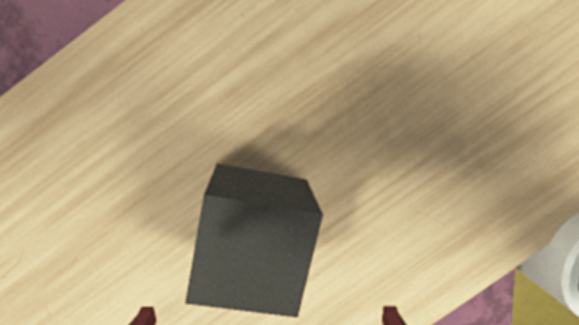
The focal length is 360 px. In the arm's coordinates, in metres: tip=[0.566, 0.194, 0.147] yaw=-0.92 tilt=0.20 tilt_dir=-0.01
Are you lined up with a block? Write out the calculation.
Block: at (254, 243)
Going straight down, the gripper lands at: (264, 252)
Offset right in the picture ≈ -0.004 m
Offset up in the picture ≈ 0.006 m
Picture right, in the arm's axes = (cos(yaw), sin(yaw)) = (cos(-0.92), sin(-0.92)) = (0.606, -0.796)
Picture up, in the arm's axes = (-sin(yaw), cos(yaw)) = (0.796, 0.606)
Move = offset right × picture right + offset up × picture up = -0.004 × (0.606, -0.796) + 0.006 × (0.796, 0.606) = (0.002, 0.007) m
Goal = tip + move = (0.566, 0.194) + (0.002, 0.007) = (0.568, 0.201) m
Distance to move = √(0.002² + 0.007²) = 0.007 m
Lined up (within 0.02 m)? 0.007 < 0.02, so yes
